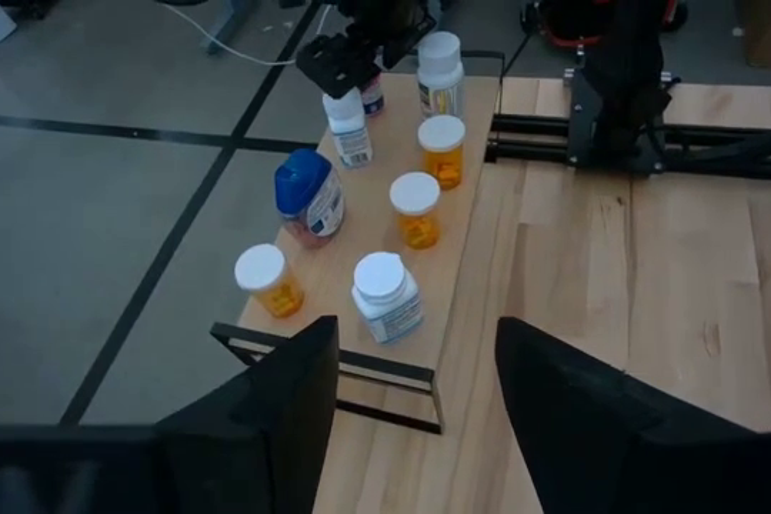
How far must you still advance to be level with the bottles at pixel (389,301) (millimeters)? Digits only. 226
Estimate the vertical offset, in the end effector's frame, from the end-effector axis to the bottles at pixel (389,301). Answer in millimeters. 95 down
